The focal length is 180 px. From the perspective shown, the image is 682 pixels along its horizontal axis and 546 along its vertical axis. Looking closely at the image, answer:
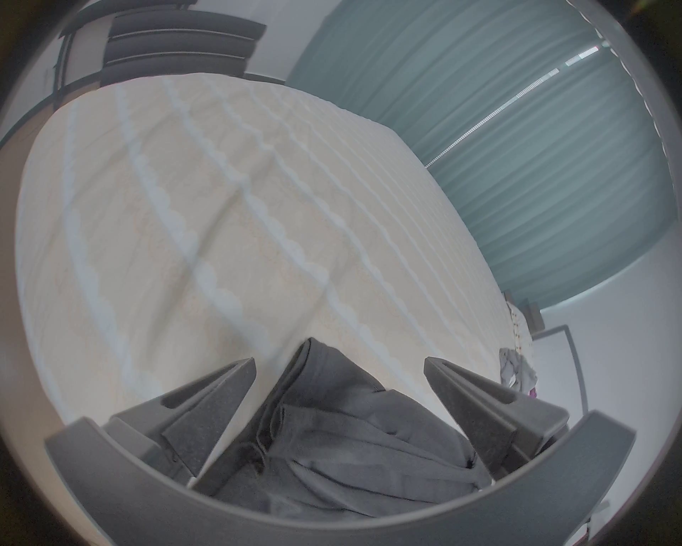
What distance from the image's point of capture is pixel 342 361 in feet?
0.480

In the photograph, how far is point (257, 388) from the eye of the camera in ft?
0.356

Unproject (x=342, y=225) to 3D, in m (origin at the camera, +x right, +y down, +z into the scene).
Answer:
(0.003, -0.060, 0.231)

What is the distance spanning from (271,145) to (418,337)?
341 millimetres

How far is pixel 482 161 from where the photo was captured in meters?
0.990

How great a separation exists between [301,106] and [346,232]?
1.234 ft

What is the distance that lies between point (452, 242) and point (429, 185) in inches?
15.47

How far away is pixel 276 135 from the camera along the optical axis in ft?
0.767

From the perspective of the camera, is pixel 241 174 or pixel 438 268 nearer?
pixel 241 174

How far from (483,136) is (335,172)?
142.1 centimetres

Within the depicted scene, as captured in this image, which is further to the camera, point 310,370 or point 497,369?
point 497,369

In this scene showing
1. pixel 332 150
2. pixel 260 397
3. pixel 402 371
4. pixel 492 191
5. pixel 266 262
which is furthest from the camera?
pixel 492 191

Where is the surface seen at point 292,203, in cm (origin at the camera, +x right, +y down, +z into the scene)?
(-5.3, -7.8, 19.6)

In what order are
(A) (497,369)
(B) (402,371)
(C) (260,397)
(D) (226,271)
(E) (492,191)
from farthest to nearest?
(E) (492,191), (A) (497,369), (B) (402,371), (D) (226,271), (C) (260,397)

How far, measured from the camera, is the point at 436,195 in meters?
0.781

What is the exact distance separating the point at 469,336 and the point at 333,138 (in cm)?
54.2

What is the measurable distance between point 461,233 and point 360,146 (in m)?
0.657

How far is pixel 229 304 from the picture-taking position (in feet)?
0.395

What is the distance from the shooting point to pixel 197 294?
108 mm

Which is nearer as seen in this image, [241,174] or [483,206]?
[241,174]

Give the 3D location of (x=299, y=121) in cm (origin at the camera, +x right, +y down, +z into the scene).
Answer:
(-8.1, -30.0, 29.7)

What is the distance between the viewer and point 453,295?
0.384 metres

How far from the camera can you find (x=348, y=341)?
17.0 cm
